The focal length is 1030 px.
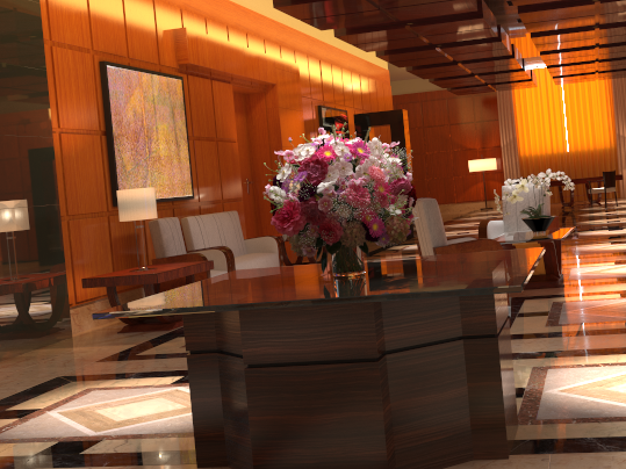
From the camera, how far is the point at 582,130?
30.0 metres

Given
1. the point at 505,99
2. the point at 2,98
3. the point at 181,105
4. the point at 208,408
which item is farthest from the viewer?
the point at 505,99

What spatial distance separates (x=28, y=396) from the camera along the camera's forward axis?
21.5 ft

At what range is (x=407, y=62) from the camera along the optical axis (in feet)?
61.7

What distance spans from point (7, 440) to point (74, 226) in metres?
4.46

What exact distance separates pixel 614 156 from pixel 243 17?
18.1m

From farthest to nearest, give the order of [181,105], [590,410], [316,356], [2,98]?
[181,105] > [2,98] > [590,410] > [316,356]

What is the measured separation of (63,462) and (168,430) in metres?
0.61

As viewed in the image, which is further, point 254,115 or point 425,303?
point 254,115

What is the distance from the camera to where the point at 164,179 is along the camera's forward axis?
11.5m

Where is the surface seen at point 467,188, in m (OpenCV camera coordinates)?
(4.71, -1.40, 31.16)

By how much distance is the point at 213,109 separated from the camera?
43.5ft

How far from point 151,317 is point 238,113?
6.43 m

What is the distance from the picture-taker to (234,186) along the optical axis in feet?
45.2

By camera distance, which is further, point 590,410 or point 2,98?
point 2,98

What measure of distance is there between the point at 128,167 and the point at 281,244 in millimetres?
3669

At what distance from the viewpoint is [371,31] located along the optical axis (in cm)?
1467

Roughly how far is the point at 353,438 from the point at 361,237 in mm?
867

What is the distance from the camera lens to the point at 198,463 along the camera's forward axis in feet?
14.5

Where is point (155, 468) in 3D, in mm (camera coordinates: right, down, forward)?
(-675, 1003, 4485)

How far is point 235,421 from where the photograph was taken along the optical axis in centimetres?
427

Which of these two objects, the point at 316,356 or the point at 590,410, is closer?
the point at 316,356

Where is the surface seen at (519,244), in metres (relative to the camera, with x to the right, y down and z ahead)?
(1.88, 0.09, 9.29)
